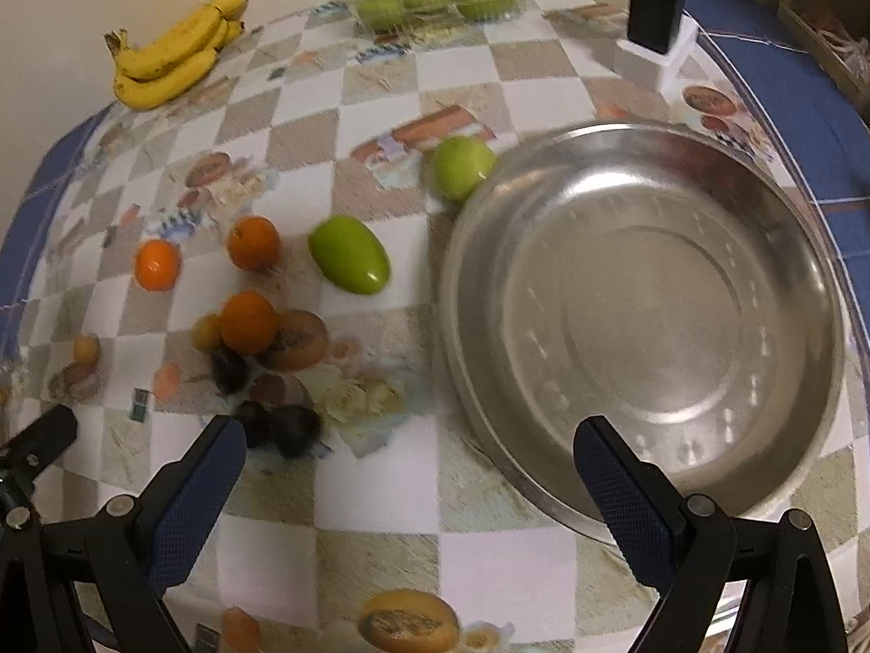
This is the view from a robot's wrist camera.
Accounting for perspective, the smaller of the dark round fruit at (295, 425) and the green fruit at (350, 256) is the dark round fruit.
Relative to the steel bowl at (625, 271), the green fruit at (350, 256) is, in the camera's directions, 152 mm left, 7 mm up and 8 mm forward.
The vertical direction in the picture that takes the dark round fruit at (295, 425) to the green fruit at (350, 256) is up.
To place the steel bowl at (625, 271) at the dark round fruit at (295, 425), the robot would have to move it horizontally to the left in the image.
